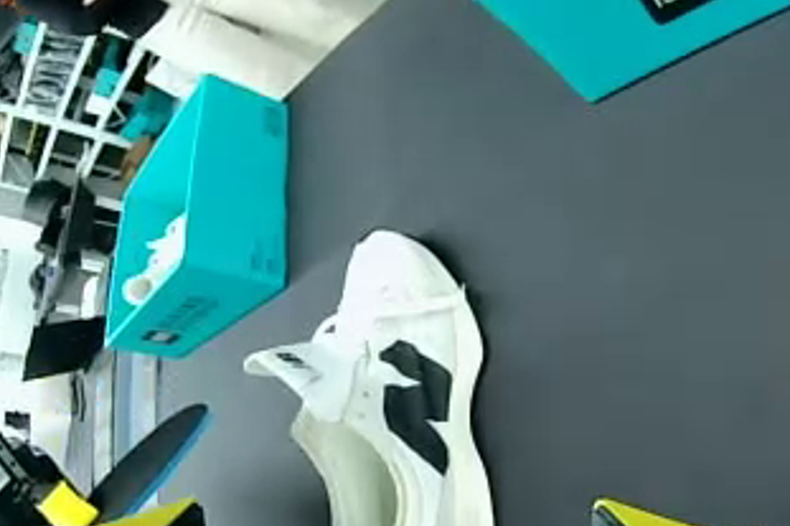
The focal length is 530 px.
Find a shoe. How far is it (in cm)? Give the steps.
Pixel: (387, 374)
Edges: (301, 445), (472, 382)
Size in pixels = √((472 - 301)² + (445 - 382)²) = 182 px
True size ≈ 13.5 cm
Distance from the camera = focal length · true size / size in pixels = 530 · 13.5 / 182 = 39.3 cm
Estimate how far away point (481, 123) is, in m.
0.45
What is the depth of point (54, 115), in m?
3.22
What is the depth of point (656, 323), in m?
0.31
